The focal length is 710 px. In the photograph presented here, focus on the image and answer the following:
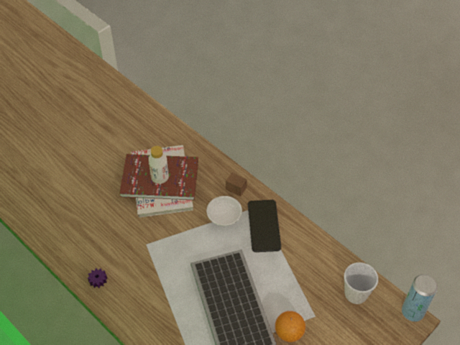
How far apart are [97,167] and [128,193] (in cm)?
14.6

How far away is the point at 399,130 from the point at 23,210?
76.17 inches

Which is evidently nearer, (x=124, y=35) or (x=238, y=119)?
(x=238, y=119)

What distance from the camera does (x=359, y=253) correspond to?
111.69 inches

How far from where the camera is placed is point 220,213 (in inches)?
71.15

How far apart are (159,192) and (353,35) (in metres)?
2.097

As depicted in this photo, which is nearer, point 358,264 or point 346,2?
point 358,264

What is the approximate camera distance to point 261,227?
177.8 cm

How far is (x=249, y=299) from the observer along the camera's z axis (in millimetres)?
1649

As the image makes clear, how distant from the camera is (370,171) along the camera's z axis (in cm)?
308.4

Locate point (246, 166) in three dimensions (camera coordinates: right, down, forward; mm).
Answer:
(70, -27, 3098)

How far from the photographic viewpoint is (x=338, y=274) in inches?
67.28

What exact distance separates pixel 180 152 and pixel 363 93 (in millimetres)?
1670

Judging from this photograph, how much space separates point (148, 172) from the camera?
1854 millimetres

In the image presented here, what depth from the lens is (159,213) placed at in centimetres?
180.8

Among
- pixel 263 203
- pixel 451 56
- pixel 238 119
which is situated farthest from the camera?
pixel 451 56

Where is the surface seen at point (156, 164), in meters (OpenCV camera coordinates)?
(-0.183, -0.019, 1.773)

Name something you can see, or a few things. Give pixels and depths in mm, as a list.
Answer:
- bowl (224, 210): 1813 mm
- block (236, 184): 1821 mm
